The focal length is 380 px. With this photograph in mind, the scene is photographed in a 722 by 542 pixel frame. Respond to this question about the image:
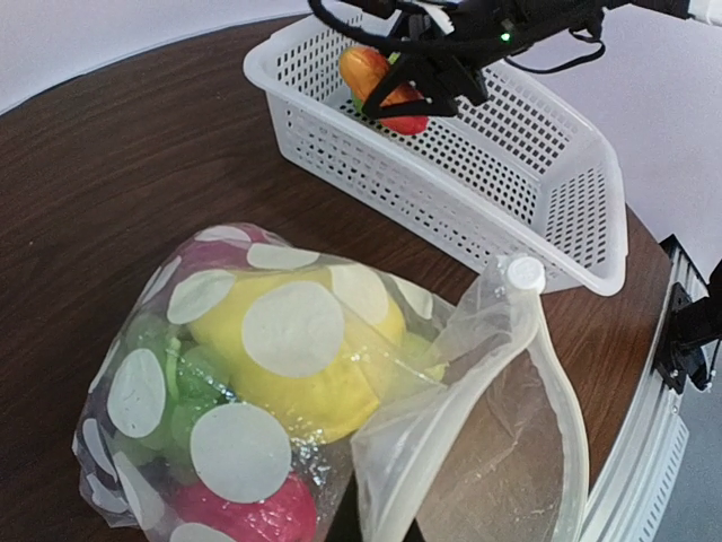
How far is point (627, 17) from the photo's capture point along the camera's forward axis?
391 millimetres

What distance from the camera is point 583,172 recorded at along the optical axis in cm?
38.6

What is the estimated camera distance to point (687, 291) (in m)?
0.495

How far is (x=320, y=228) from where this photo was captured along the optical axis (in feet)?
1.048

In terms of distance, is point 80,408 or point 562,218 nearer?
point 80,408

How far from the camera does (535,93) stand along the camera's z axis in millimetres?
381

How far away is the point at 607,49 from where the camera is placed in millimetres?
445

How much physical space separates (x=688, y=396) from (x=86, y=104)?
834 mm

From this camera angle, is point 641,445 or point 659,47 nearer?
point 641,445

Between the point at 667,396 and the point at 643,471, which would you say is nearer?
the point at 643,471

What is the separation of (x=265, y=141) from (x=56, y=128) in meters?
0.235

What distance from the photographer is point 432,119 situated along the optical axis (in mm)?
438

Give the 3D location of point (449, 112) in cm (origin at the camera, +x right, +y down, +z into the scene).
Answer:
(6.3, -13.6, 28.0)

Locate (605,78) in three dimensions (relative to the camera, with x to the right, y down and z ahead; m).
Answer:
(0.382, -0.332, 0.476)

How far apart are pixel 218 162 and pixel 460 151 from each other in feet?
0.892

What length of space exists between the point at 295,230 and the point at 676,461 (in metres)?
0.513

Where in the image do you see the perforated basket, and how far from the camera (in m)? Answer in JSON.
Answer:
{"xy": [564, 192], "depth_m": 0.400}

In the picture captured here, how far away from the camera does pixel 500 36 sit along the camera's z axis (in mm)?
223

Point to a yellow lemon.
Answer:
(288, 367)
